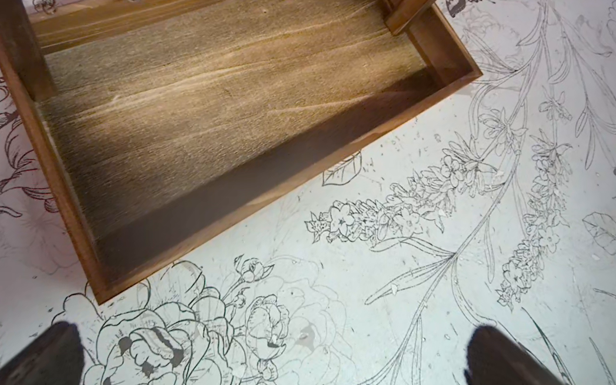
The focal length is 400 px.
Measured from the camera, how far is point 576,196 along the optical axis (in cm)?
37.3

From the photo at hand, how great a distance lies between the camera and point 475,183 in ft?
1.101

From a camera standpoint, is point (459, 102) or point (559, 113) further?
point (559, 113)

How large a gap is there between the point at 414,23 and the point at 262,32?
13.2 centimetres

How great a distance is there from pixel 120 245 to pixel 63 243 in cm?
3.0

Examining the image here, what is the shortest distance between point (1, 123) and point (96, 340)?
128mm

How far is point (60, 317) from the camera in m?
0.211

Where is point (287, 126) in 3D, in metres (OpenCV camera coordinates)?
(-0.015, -0.045, 0.279)

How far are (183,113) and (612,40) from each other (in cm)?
48.7

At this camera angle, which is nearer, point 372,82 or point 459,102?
point 372,82

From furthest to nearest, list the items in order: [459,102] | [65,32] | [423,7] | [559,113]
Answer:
[559,113] → [459,102] → [423,7] → [65,32]

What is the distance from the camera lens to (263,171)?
10.45 inches

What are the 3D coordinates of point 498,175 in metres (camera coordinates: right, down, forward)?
(0.157, -0.016, 0.346)

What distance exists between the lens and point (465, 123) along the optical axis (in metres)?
0.347

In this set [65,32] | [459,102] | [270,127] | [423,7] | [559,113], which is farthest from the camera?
[559,113]

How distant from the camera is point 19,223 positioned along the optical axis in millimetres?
210

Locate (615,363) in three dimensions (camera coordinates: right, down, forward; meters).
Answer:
(0.231, 0.117, 0.344)

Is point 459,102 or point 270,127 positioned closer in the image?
point 270,127

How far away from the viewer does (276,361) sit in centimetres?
24.9

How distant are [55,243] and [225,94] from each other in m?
0.132

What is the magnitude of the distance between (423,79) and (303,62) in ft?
0.360

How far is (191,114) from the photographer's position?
255mm

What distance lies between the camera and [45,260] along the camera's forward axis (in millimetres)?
212
